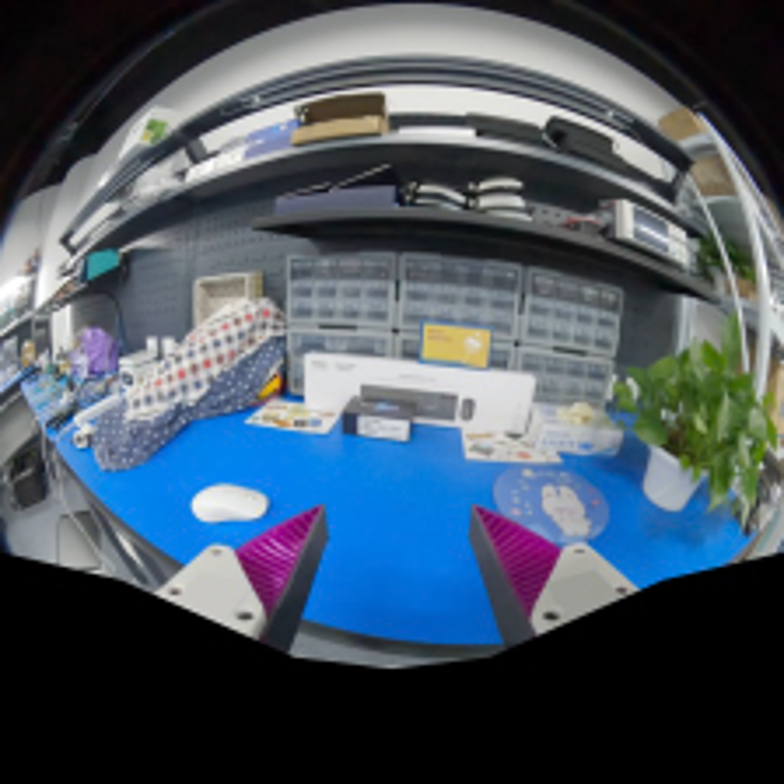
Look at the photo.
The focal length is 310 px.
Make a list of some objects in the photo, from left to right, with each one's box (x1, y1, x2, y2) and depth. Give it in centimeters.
1. polka dot cloth: [122, 298, 284, 420], 68.0 cm
2. white computer mouse: [192, 483, 270, 522], 35.6 cm
3. beige basket: [192, 273, 262, 326], 89.8 cm
4. clear plastic box: [287, 252, 396, 329], 70.7 cm
5. clear plastic box: [287, 326, 392, 396], 75.4 cm
6. small black box: [343, 396, 416, 441], 61.4 cm
7. clear plastic box: [396, 332, 514, 371], 68.0 cm
8. clear plastic box: [399, 256, 525, 340], 66.2 cm
9. yellow card: [420, 322, 490, 368], 63.0 cm
10. round mouse pad: [494, 466, 609, 546], 41.2 cm
11. clear plastic box: [514, 346, 612, 410], 67.4 cm
12. clear plastic box: [518, 270, 623, 357], 62.1 cm

